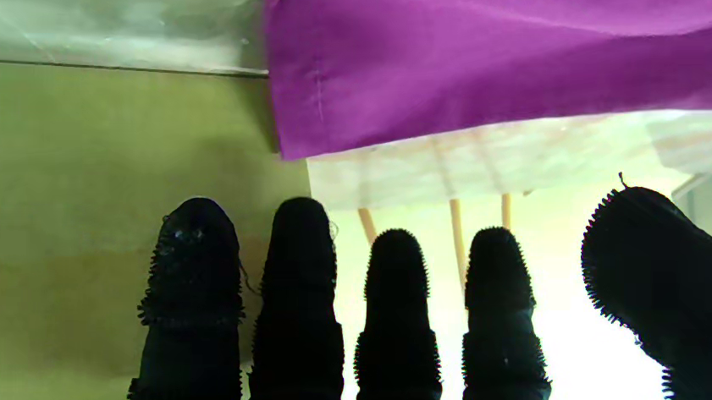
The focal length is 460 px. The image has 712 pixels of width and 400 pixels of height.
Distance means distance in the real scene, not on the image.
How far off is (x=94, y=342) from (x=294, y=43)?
0.318ft

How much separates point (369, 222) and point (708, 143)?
31.0cm

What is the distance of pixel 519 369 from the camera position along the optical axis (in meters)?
0.098

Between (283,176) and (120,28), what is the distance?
0.060m

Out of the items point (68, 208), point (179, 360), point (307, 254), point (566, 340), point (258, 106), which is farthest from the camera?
point (566, 340)

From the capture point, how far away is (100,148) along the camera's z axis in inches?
5.45

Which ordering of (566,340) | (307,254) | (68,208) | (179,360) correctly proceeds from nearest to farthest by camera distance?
(179,360) → (307,254) → (68,208) → (566,340)

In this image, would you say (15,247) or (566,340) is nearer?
(15,247)

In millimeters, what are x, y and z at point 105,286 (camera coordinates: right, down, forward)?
(-67, 23, 131)

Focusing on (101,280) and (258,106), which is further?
(258,106)

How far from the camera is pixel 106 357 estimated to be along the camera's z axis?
0.413ft

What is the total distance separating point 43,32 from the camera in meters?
0.126

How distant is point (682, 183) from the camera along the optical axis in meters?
0.545

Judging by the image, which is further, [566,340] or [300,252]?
[566,340]

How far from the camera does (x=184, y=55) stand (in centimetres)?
14.5

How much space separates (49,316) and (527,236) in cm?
44.8

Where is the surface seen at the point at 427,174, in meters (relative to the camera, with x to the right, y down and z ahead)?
(0.052, -0.018, 0.333)

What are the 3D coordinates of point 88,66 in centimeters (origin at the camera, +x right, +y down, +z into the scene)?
(-7.6, -3.8, 14.2)

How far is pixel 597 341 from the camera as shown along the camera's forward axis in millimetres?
486

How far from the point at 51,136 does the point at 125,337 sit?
0.191ft

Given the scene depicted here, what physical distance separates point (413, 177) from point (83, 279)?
0.241 m

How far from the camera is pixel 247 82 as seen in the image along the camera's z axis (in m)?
0.159

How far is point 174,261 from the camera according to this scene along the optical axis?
96 mm
